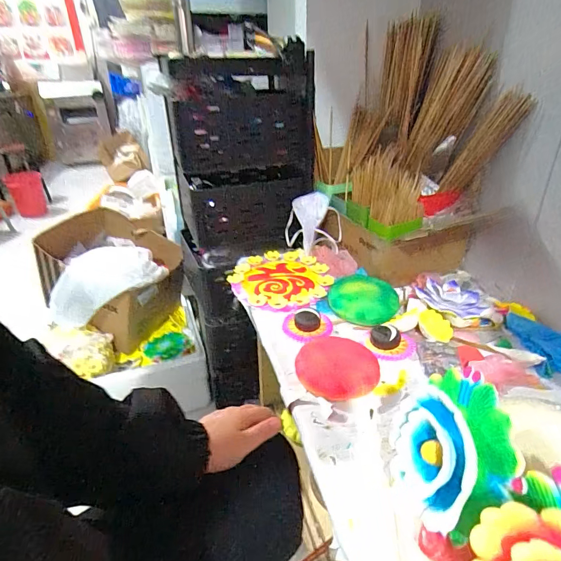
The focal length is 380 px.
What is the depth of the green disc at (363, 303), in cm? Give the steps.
Edge pixels: (327, 300), (399, 300)
Real size ≈ 12.2 cm
Size in pixels = 399 - 327 = 72 px
Depth = focal length * real size / size in pixels = 380 * 12.2 / 72 = 64.4 cm
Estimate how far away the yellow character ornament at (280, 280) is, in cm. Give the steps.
Edge pixels: (233, 292), (329, 269)
Real size ≈ 19.2 cm
Size in pixels = sqrt((329 - 233)^2 + (292 - 269)^2) = 99 px
Depth = focal length * real size / size in pixels = 380 * 19.2 / 99 = 73.7 cm
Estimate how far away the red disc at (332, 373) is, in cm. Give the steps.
Edge pixels: (295, 368), (379, 368)
Real size ≈ 11.6 cm
Size in pixels = 379 - 295 = 84 px
Depth = focal length * real size / size in pixels = 380 * 11.6 / 84 = 52.5 cm
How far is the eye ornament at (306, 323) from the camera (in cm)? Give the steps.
Edge pixels: (283, 331), (329, 318)
Real size ≈ 7.5 cm
Size in pixels = sqrt((329 - 283)^2 + (331 - 318)^2) = 48 px
Depth = focal length * real size / size in pixels = 380 * 7.5 / 48 = 59.4 cm
